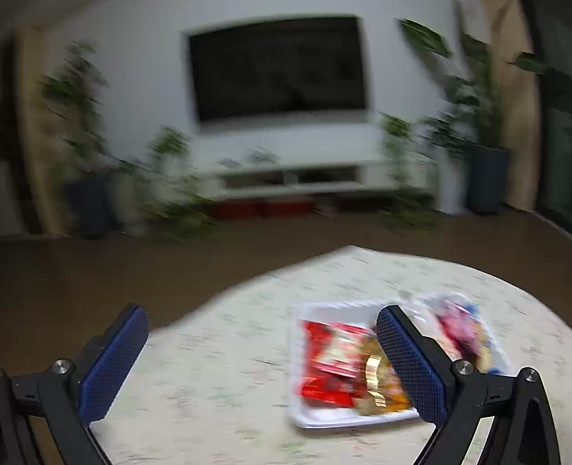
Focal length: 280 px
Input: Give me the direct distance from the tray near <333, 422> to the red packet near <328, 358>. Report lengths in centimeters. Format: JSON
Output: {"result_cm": 8.3}
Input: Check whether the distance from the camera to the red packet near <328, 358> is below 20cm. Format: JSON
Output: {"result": false}
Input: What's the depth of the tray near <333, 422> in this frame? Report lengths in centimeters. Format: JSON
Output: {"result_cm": 23.7}
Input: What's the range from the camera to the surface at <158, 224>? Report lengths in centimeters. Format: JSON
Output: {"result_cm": 210.5}
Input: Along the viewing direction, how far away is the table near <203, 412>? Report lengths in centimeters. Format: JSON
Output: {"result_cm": 28.9}
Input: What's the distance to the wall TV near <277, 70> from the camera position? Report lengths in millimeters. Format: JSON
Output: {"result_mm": 1839}
